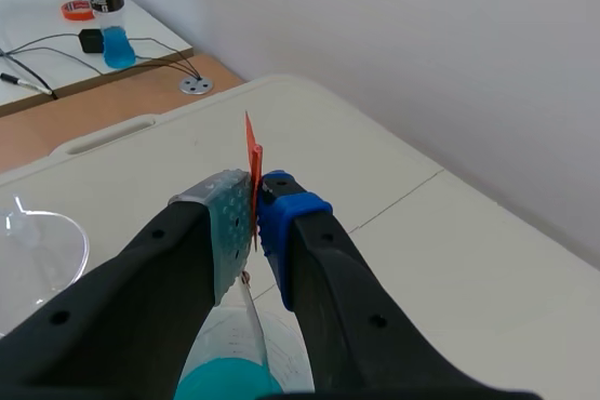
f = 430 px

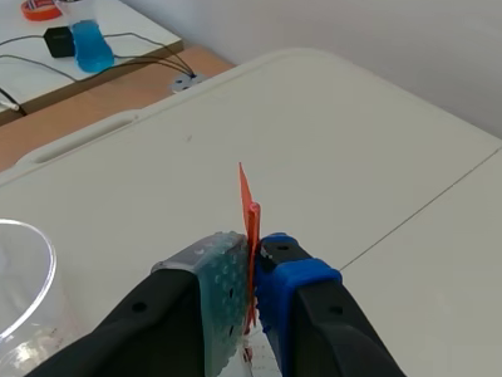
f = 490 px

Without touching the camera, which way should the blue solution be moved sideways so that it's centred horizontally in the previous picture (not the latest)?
Right
